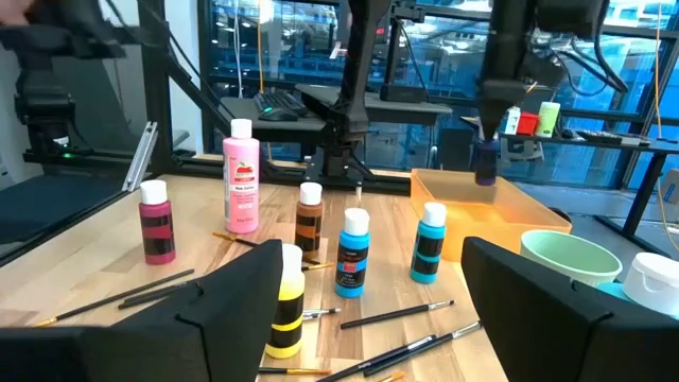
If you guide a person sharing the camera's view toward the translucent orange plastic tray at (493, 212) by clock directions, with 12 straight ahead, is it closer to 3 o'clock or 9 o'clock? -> 3 o'clock.
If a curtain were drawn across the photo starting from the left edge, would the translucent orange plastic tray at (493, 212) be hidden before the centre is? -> No.
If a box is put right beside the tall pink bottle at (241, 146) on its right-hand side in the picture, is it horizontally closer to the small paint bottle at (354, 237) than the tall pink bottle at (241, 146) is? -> Yes.
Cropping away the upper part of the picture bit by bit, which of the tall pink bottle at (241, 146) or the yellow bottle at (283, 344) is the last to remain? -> The yellow bottle.
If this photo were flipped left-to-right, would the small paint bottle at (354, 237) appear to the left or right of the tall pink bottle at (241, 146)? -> Left.
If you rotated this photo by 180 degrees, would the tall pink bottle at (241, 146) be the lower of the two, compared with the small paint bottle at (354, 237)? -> Yes.
